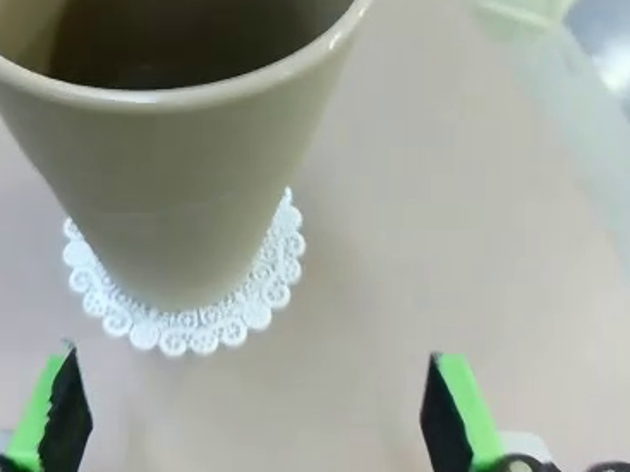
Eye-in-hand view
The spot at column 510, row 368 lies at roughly 0.249 metres from the camera.
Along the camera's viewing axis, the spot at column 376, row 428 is 0.231 metres out.
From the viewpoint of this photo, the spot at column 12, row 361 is 0.216 metres away.
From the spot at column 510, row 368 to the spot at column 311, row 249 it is 0.098 metres.
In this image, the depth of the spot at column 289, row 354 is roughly 0.236 metres.
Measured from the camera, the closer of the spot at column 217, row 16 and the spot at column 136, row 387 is the spot at column 217, row 16.
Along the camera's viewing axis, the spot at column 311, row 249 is 0.254 metres out.
